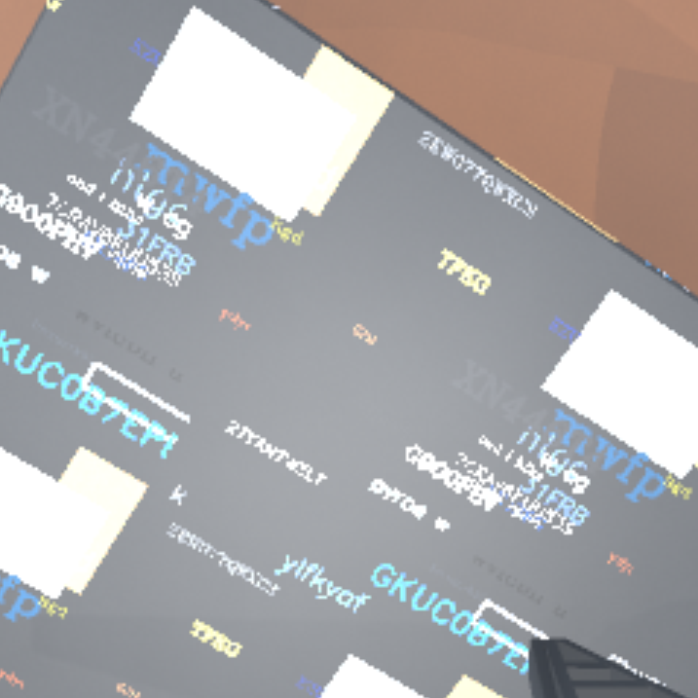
how far away is point (80, 202) from the camera in this shot
Roughly is fine. Tell me briefly. Approximately 16cm.
Please report the distance between the lens and the box at (302, 436). Roughly is fine. Tell me briefly. Close to 17cm.
How far back from the lens is point (500, 267)? Roughly is fine. Tell me briefly. Maybe 16cm.
I want to know how far point (483, 386) is from the camera. Roughly is fine. Tell me briefly. Around 17cm.
Say how far the box at (302, 436) is from point (80, 202). Roughly is fine. Tell me briefly. roughly 5cm
Please estimate how far point (544, 74) lies from point (439, 655). Roughly is fine. Tell me briefly. Approximately 10cm.
From the camera, how far is point (544, 74)? Roughly is fine. Answer in a sentence. Its depth is about 20cm.
